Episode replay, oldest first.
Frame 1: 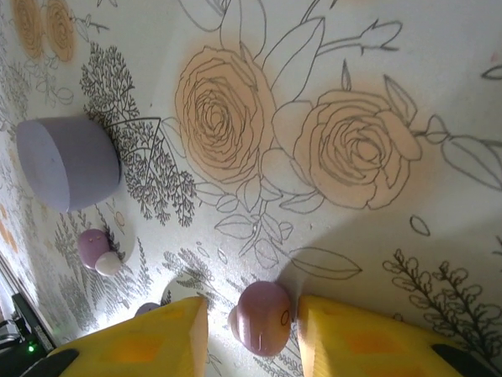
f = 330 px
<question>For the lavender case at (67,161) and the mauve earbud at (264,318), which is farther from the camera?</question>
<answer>The lavender case.</answer>
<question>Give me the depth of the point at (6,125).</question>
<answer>10 inches.</answer>
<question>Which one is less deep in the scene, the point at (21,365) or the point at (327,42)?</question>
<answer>The point at (327,42).</answer>
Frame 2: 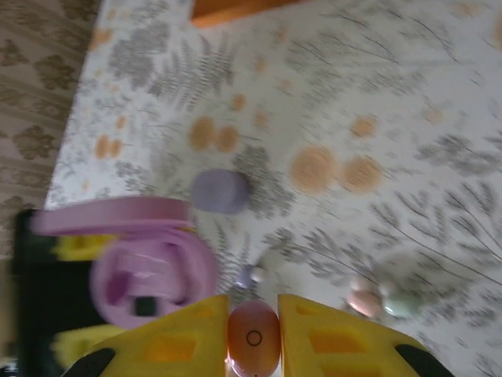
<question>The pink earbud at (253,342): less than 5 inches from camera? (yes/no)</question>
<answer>Yes.</answer>
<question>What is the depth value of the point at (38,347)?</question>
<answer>6 inches.</answer>
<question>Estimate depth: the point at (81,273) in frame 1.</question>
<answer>9 inches.</answer>
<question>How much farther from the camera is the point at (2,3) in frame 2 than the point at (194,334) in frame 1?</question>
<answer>19 inches.</answer>
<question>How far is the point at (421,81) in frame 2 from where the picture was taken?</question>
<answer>9 inches.</answer>
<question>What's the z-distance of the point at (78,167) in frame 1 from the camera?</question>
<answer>5 inches.</answer>
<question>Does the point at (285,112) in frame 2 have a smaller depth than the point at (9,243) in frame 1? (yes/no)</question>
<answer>Yes.</answer>
